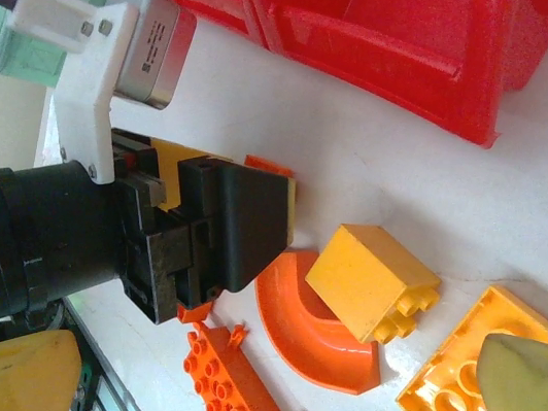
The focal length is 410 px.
Input: How long would a straight line from the surface at [296, 143] to the yellow brick at [370, 279] be, in centimeters?
Output: roughly 10.2 cm
Input: Could you estimate how far the yellow brick at [370, 279] is from the camera, in centimeters?
Output: roughly 15.8 cm
Input: From this vantage point, how far off is the surface at [236, 386], in centimeters?
Output: roughly 22.9 cm
Input: How far away from the viewer does the surface at [397, 47] sit, in centimeters?
Output: roughly 14.2 cm
Input: Determine whether the surface at [138, 380] is positioned farther from the camera than the surface at [141, 220].
Output: yes
Input: Compare the depth of the surface at [234, 40] and the surface at [294, 134]. Which is farther?
Output: the surface at [234, 40]
